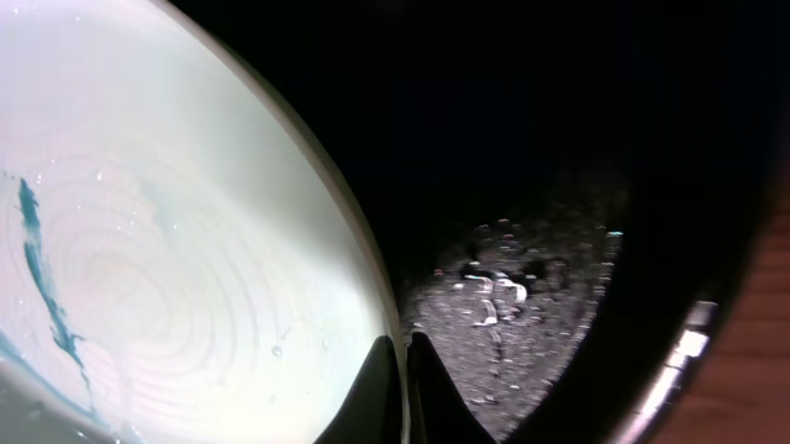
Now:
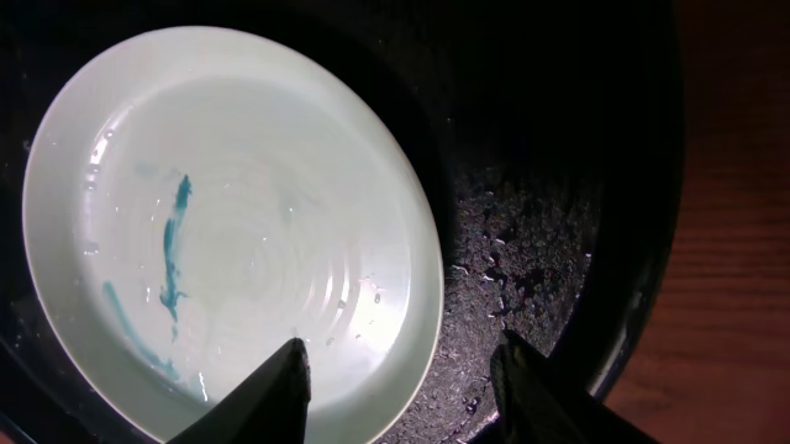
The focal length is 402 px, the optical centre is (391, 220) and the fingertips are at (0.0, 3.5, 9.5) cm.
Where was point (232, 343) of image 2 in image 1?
[154, 392]
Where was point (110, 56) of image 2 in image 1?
out of view
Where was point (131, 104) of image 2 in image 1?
out of view
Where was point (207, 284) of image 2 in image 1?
[101, 324]
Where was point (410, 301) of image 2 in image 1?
[366, 346]
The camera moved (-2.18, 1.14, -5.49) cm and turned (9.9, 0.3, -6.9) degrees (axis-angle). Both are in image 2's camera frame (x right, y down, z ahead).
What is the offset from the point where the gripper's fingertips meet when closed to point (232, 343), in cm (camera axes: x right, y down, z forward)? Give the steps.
In image 1: (154, 392)
Lens distortion: small
Without the rotation = (154, 392) rotated by (-9.9, -0.3, 6.9) degrees = (105, 448)
Shift in x = 105 − 232 = -127 px
Pixels from centre = 105 − 391 = -286 px
Depth = (focal length × move right − pixels from centre × move ahead) / shift = (402 × (-2.18) − (-286) × (-5.49)) / (-127) = (-876.36 − 1570.14) / (-127) = -2446.5 / (-127) = 19.3 cm
Right of the camera = (x − centre x) × depth / focal length = (232 − 391) × 19.3 / 402 = -7.6 cm
Down from the camera = (y − centre y) × depth / focal length = (343 − 220) × 19.3 / 402 = 5.9 cm
Offset = (right, down, depth) − fingertips = (-7.6, 5.9, 19.3) − (0.0, 3.5, 9.5) = (-7.6, 2.4, 9.8) cm
Between the fingers? no
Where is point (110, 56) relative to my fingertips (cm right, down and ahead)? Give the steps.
In image 1: out of view, so can't triangulate
Depth by eye ≈ 16.5 cm
Right of the camera ≈ -11.7 cm
Down from the camera ≈ -6.8 cm
Offset = (right, down, depth) − fingertips = (-11.7, -6.8, 16.5) − (0.0, 3.5, 9.5) = (-11.7, -10.3, 7.0) cm
Between the fingers? no
